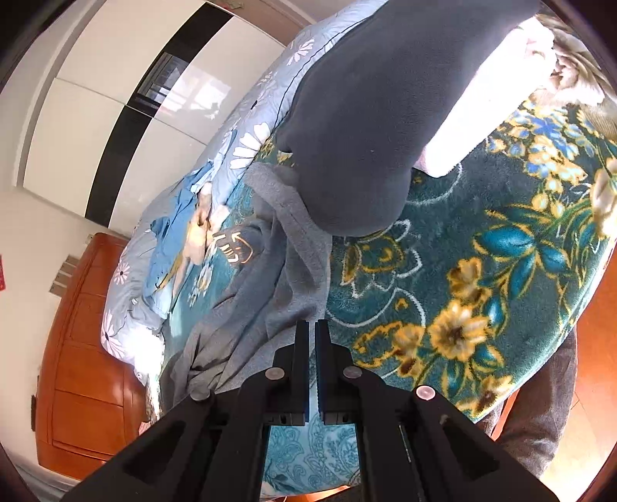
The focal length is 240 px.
Query: What distance is the surface at (136, 162) from the camera at, in cm?
Result: 139.9 centimetres
Query: What distance is the surface at (332, 185) from the camera at, in cm?
Result: 16.4 centimetres
Query: What distance is the surface at (377, 342) from the camera at, in cm?
Result: 17.6 centimetres
Query: What distance is the surface at (394, 166) from the camera at, in cm?
Result: 13.5 centimetres
